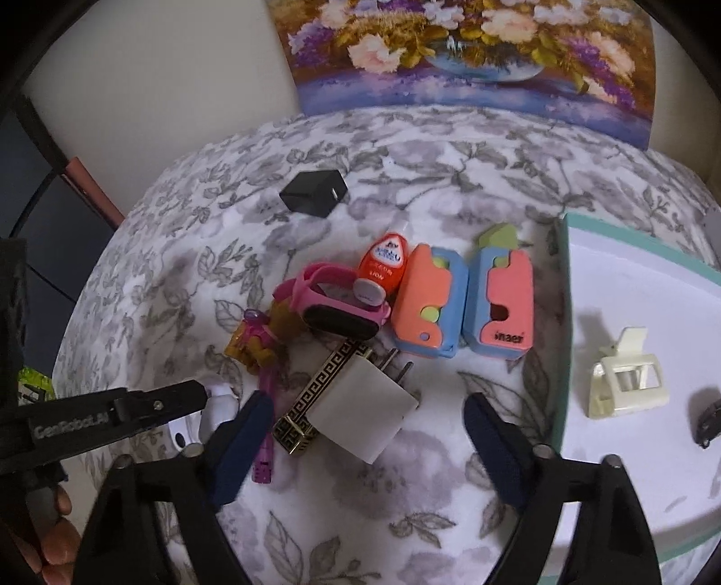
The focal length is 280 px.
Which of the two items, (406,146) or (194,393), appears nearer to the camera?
(194,393)

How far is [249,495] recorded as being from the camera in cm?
14.7

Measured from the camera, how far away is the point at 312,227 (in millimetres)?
241

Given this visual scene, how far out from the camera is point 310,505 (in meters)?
0.14

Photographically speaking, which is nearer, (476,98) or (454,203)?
(454,203)

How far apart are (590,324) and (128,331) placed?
18.44 inches

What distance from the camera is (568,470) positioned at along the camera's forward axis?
2.14 inches

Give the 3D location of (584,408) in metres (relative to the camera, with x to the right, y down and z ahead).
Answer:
(0.130, 0.054, 0.120)

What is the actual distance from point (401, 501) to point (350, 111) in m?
0.49

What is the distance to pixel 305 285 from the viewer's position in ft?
0.47

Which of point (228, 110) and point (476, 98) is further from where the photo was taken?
point (228, 110)

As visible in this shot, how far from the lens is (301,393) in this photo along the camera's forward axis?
6.21 inches

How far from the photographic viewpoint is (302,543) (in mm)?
126

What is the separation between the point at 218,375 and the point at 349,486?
13.2 centimetres

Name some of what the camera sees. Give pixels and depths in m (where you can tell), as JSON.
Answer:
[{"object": "tray", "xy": [631, 293]}, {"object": "white charger", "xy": [367, 412], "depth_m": 0.128}]

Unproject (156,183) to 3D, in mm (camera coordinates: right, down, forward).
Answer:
(-548, -352, 513)

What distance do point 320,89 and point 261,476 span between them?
1.702 ft

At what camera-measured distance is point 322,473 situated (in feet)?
0.48
